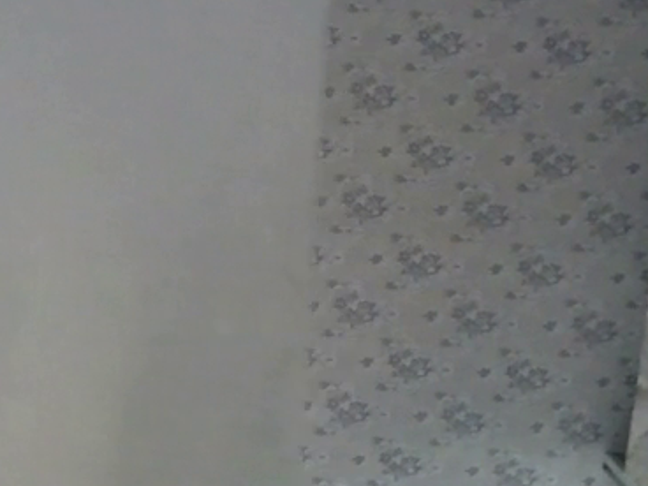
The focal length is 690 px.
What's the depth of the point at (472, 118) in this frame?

approx. 0.741 metres

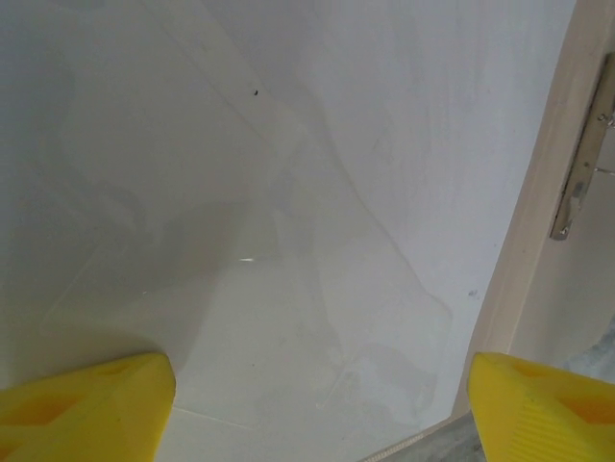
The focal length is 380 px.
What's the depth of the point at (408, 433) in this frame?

approx. 0.181 metres

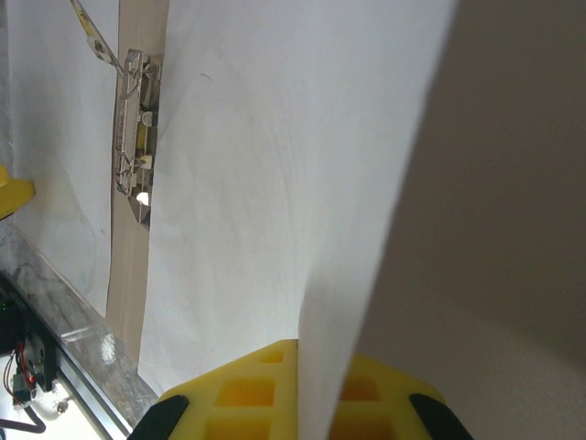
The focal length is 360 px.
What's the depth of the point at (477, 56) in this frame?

approx. 0.102 metres

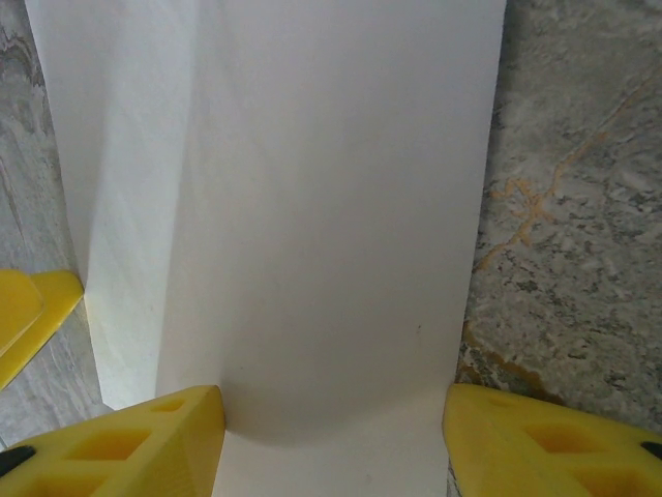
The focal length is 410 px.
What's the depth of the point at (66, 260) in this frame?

approx. 0.207 metres

